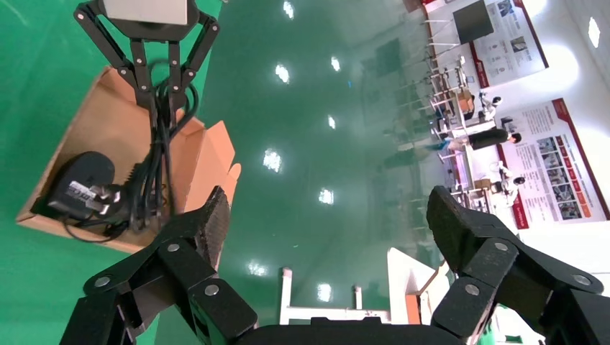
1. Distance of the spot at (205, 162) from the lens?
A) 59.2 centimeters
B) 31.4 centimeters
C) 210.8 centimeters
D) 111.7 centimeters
A
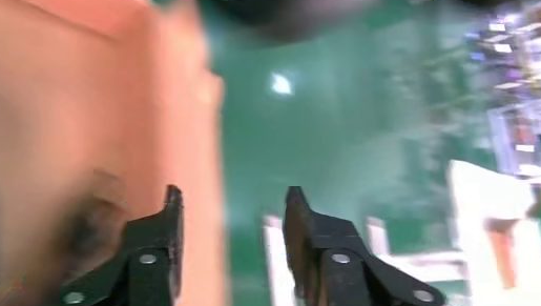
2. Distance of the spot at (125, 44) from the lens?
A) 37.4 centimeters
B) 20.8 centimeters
A
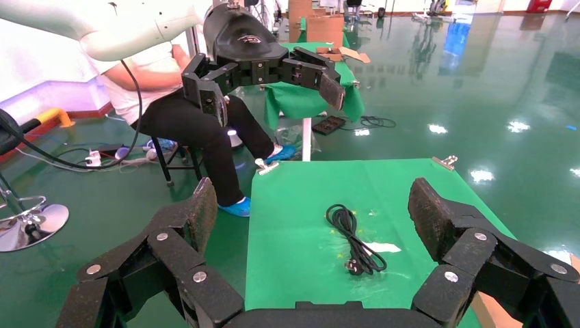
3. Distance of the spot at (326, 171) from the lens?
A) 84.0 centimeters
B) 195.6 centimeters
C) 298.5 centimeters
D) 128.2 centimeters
A
